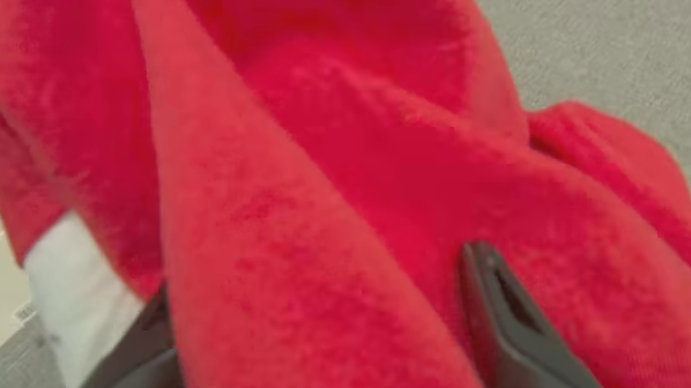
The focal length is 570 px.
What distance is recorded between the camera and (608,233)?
0.103 m

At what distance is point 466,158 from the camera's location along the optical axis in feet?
0.354

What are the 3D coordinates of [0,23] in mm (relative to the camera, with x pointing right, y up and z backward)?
(-59, 29, -95)

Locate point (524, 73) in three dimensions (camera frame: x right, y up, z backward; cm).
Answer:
(7.5, 5.1, -24.3)

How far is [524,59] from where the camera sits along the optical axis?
250 millimetres

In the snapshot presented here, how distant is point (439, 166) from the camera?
0.357ft

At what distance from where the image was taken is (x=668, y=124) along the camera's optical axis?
223mm

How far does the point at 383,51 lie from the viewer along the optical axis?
117 millimetres

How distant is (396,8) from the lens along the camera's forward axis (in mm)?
115

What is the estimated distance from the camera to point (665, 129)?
8.72 inches

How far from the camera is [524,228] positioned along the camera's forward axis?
0.350 ft
